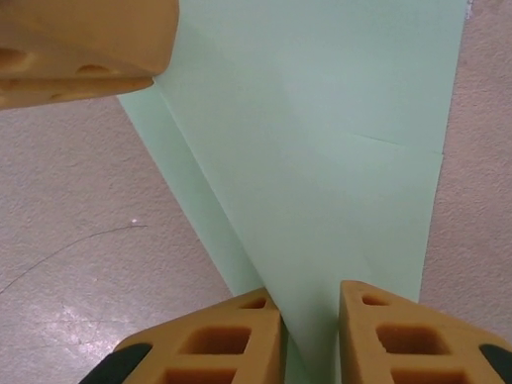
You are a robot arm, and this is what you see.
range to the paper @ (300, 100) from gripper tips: 54 mm
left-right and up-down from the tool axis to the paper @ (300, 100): left by 5 mm / up by 37 mm
